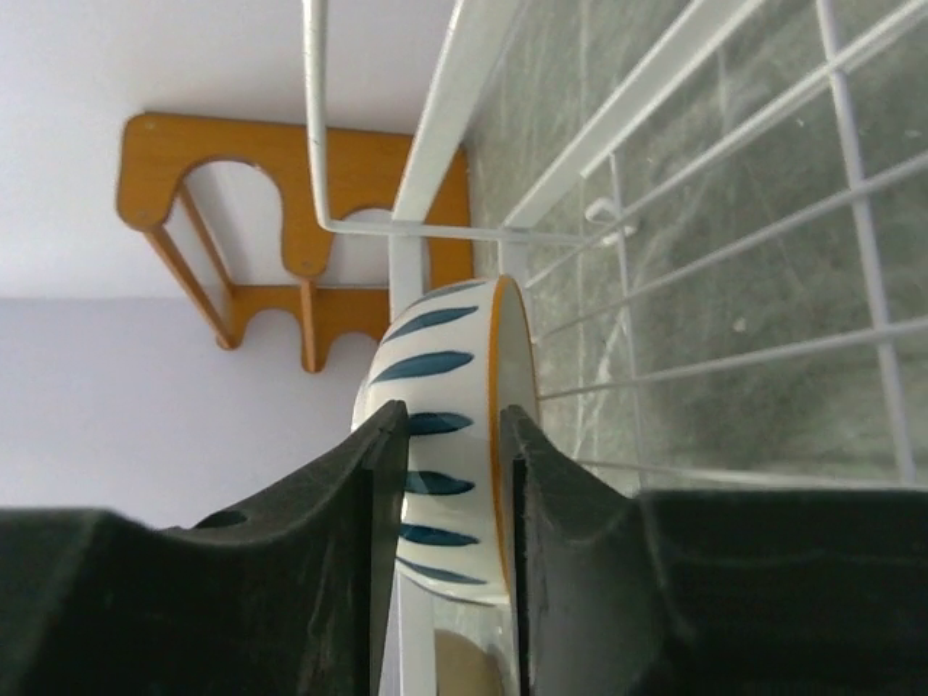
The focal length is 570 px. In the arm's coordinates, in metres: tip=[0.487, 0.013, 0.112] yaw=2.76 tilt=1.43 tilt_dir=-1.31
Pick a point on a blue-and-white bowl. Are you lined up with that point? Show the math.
Blue-and-white bowl: pixel (453, 358)
Spot straight below the gripper: (463, 408)
Gap right in the picture ≈ -0.007 m
Gap up in the picture ≈ 0.013 m
Picture right, in the arm's axes = (cos(yaw), sin(yaw)) = (cos(2.76), sin(2.76)) = (-0.928, 0.372)
Picture up, in the arm's axes = (-sin(yaw), cos(yaw)) = (-0.372, -0.928)
Move = gap right × picture right + gap up × picture up = -0.007 × (-0.928, 0.372) + 0.013 × (-0.372, -0.928) = (0.002, -0.015) m
New position = tip + move = (0.487, 0.013) + (0.002, -0.015) = (0.489, -0.002) m
Distance to move = √(0.002² + (-0.015)²) = 0.015 m
Lined up (within 0.02 m)? 0.015 < 0.02, so yes
